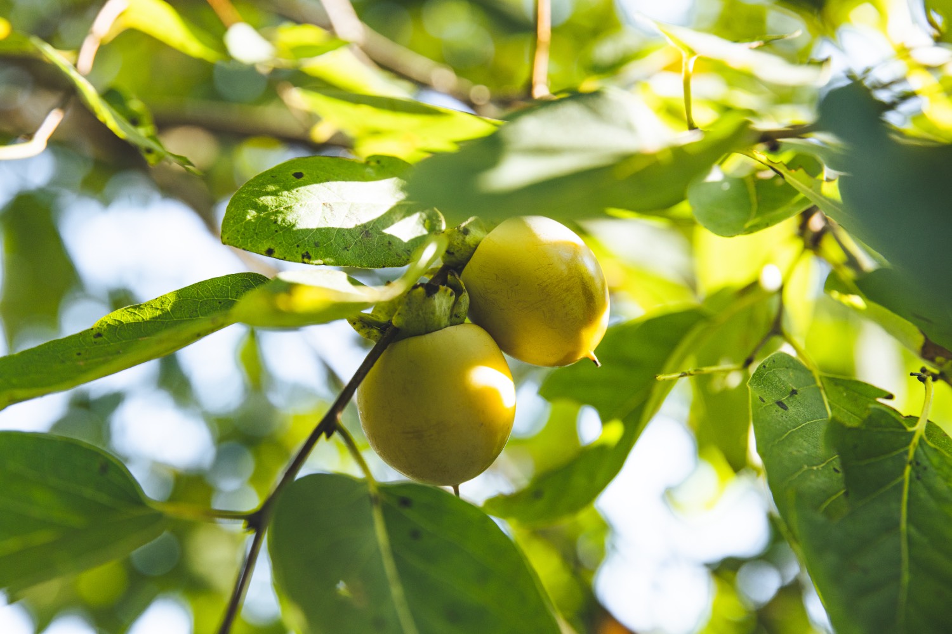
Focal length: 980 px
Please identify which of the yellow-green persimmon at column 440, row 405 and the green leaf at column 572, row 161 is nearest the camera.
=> green leaf
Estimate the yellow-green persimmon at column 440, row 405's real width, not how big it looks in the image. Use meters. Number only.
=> 0.042
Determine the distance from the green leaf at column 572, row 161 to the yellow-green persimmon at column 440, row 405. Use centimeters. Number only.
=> 8.9
